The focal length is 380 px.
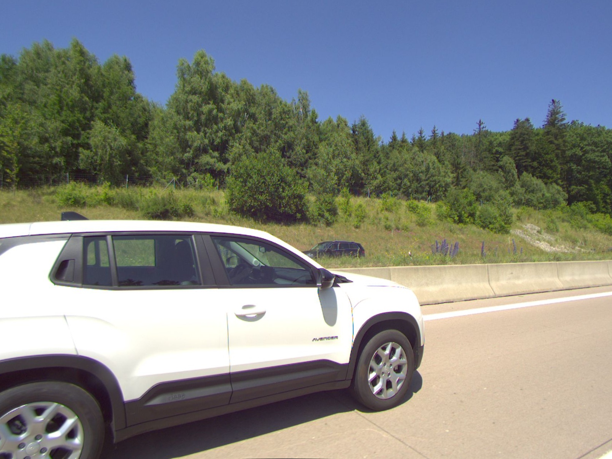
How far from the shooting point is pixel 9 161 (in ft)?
102

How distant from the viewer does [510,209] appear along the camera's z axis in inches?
2348

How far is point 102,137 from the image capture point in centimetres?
3573

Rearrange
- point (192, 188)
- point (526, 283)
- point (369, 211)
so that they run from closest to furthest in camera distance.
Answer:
point (526, 283)
point (192, 188)
point (369, 211)

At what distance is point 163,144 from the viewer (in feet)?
138

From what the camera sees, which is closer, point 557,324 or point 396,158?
point 557,324

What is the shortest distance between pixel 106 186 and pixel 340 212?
25.3 metres

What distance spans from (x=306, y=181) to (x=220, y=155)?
1101 cm

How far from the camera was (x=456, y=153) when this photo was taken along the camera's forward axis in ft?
253

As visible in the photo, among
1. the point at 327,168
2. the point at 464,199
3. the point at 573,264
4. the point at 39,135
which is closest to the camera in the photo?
the point at 573,264

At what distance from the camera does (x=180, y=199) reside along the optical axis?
33662mm

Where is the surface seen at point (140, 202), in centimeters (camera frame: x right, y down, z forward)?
(-1433, -221, 3187)

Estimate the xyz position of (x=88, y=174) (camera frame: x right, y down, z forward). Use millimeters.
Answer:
(-22736, -5516, 38401)

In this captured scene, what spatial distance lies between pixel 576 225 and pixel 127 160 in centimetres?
8096

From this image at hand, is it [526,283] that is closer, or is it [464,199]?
[526,283]

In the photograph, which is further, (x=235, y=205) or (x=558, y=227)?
(x=558, y=227)

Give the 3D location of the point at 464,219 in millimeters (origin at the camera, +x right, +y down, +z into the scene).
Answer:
(23190, -1360, 56465)

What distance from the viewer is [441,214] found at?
2302 inches

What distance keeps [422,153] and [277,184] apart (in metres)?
43.2

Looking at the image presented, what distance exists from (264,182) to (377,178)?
2856cm

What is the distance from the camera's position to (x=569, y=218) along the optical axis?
7832cm

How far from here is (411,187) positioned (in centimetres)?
7048

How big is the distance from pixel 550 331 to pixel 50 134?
40.4 meters
